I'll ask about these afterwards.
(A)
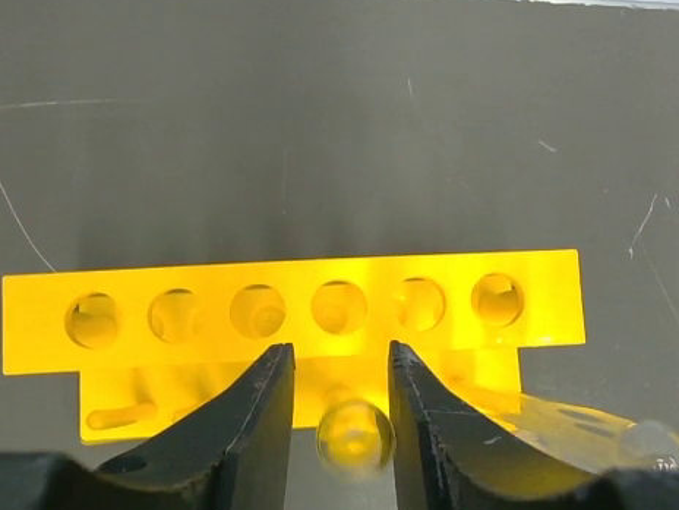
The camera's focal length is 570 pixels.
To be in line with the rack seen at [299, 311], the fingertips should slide 16 mm to the left.
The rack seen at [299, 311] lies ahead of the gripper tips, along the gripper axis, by 55 mm.
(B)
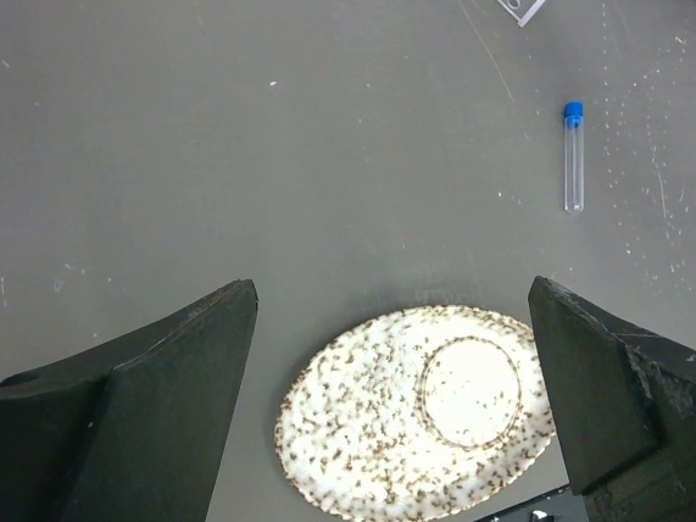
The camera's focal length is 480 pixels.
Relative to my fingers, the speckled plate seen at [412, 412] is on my right.
